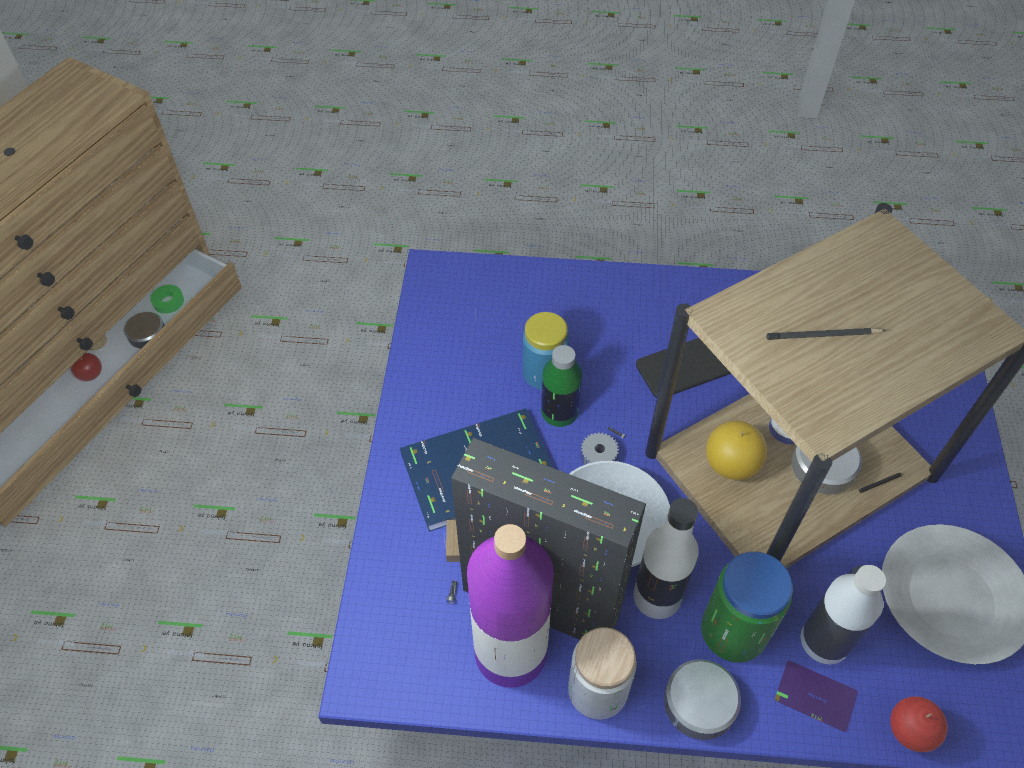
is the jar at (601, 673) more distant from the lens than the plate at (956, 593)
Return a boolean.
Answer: false
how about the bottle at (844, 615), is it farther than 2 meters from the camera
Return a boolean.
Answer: false
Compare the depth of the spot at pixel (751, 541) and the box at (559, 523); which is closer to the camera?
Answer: Of the spot at pixel (751, 541) and the box at (559, 523), the one in front from the camera's view is the box at (559, 523).
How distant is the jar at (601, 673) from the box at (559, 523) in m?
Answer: The distance from the box at (559, 523) to the jar at (601, 673) is 0.19 meters.
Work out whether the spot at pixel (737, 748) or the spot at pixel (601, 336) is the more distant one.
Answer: Measured from the camera, the farther of the spot at pixel (737, 748) and the spot at pixel (601, 336) is the spot at pixel (601, 336).
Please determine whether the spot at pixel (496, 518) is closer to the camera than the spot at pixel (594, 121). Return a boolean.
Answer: true
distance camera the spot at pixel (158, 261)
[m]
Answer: The spot at pixel (158, 261) has a depth from the camera of 2.13 meters.
